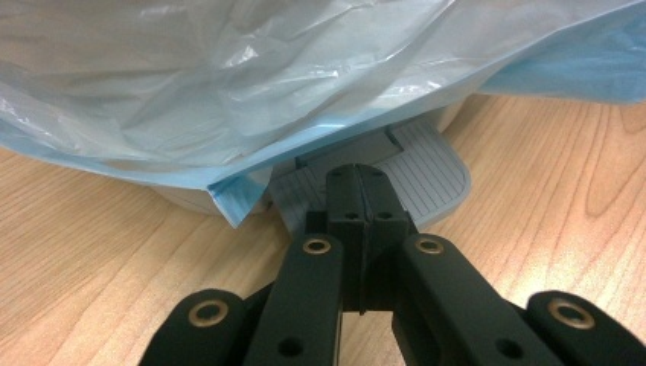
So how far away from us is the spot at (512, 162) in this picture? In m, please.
About 0.150 metres.
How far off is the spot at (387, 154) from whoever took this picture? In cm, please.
The spot at (387, 154) sits about 12.5 centimetres away.
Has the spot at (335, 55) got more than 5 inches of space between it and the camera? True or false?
False
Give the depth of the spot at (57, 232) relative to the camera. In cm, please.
I'd say 13.7 centimetres.
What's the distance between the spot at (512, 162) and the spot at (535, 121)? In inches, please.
Close to 1.2 inches.
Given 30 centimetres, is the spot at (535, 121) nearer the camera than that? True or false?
True
